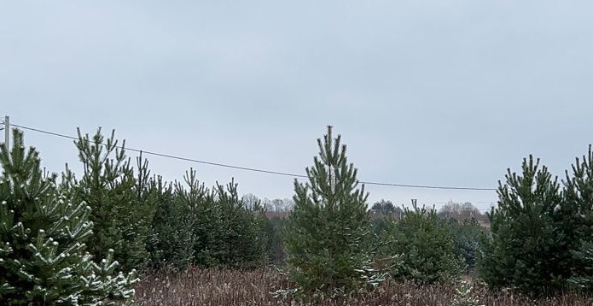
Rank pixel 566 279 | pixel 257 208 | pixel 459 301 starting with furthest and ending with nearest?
pixel 257 208 → pixel 566 279 → pixel 459 301

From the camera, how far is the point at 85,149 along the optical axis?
13833 mm

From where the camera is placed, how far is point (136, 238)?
48.5 ft

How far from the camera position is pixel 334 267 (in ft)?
36.8

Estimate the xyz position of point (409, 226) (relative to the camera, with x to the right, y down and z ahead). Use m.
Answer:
(3.20, 2.08, 17.15)

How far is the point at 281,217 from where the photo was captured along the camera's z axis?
4565 centimetres

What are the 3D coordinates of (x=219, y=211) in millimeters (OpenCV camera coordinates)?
(-2562, 1951, 19855)

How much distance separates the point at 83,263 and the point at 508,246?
9389 mm

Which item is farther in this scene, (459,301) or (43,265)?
(459,301)

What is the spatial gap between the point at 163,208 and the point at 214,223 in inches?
73.9

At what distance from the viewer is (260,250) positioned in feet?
67.9

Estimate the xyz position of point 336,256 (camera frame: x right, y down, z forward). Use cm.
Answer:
(75, 196, 1130)

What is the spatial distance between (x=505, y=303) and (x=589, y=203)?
3.30 meters

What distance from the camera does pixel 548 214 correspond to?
43.5 feet

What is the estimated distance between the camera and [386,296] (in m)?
11.4

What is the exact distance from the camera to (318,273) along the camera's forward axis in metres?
11.4

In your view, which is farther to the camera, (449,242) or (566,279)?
(449,242)

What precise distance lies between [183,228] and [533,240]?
988cm

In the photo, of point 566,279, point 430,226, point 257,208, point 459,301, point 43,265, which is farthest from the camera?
point 257,208

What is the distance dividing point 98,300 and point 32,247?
117 cm

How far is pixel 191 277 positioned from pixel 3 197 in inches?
347

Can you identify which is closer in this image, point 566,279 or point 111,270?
point 111,270

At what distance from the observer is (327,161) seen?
11.9 m
